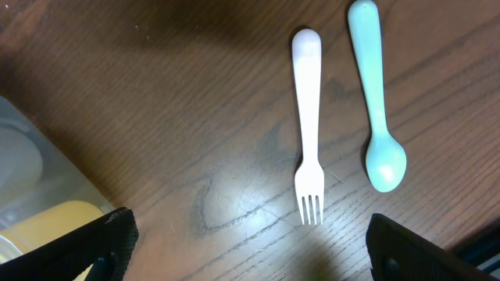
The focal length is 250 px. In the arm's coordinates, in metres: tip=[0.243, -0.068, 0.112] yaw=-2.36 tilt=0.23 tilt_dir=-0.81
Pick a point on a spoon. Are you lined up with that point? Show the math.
Spoon: at (386, 155)
Going straight down, the gripper lands at: (247, 151)
Gap right in the image ≈ 0.113 m
Gap up in the image ≈ 0.000 m
Image right, in the arm's axes = (cos(yaw), sin(yaw)) = (cos(-2.36), sin(-2.36)) = (-0.710, -0.704)
Image up, in the arm's axes = (-sin(yaw), cos(yaw)) = (0.704, -0.710)
Move = gap right × image right + gap up × image up = 0.113 × (-0.710, -0.704) + 0.000 × (0.704, -0.710) = (-0.080, -0.080) m
Goal = tip + move = (0.243, -0.068) + (-0.080, -0.080) = (0.163, -0.148) m
Length of the move = √((-0.080)² + (-0.080)²) = 0.113 m
Lined up (within 0.02 m)? 0.113 ≥ 0.02, so no
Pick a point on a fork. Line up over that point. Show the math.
Fork: at (306, 42)
Going straight down, the gripper lands at: (247, 151)
Gap right in the image ≈ 0.044 m
Gap up in the image ≈ 0.088 m
Image right, in the arm's axes = (cos(yaw), sin(yaw)) = (cos(-2.36), sin(-2.36)) = (-0.710, -0.704)
Image up, in the arm's axes = (-sin(yaw), cos(yaw)) = (0.704, -0.710)
Move = gap right × image right + gap up × image up = 0.044 × (-0.710, -0.704) + 0.088 × (0.704, -0.710) = (0.031, -0.093) m
Goal = tip + move = (0.243, -0.068) + (0.031, -0.093) = (0.274, -0.161) m
Length of the move = √(0.031² + (-0.093)²) = 0.098 m
Lined up before the move (within 0.02 m)? 0.098 ≥ 0.02, so no
